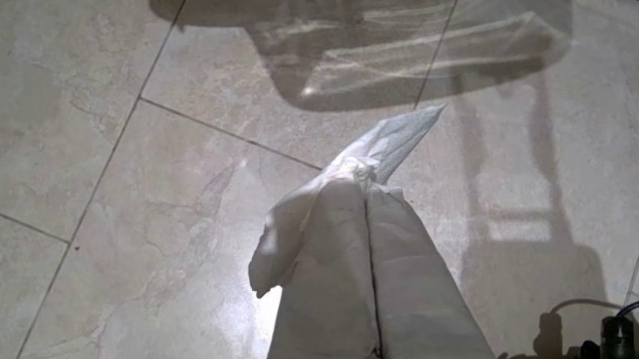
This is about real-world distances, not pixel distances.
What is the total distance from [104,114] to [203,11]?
6.94 inches

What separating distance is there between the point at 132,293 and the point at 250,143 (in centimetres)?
22.3

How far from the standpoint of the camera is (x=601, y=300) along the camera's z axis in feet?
2.186

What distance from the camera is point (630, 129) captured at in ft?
2.344

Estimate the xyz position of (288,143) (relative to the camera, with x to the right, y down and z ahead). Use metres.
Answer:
(-0.037, -0.042, 0.688)

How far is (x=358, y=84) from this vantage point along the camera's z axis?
0.708 m

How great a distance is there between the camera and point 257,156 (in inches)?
26.85

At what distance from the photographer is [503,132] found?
0.705 m

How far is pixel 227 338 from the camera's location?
2.082 feet

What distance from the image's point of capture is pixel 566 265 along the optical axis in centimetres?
67.3

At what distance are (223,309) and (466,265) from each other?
29.0cm

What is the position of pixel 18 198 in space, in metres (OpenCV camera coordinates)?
(-0.353, 0.022, 0.656)

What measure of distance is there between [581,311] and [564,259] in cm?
6.5

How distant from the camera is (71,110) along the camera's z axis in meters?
0.682

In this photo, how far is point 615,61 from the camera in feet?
2.407

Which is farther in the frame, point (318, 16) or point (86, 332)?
point (318, 16)

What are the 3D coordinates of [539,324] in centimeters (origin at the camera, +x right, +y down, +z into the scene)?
(25.8, 17.1, 65.6)

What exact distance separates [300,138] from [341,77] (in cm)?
9.2

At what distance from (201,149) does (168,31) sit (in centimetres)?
15.5
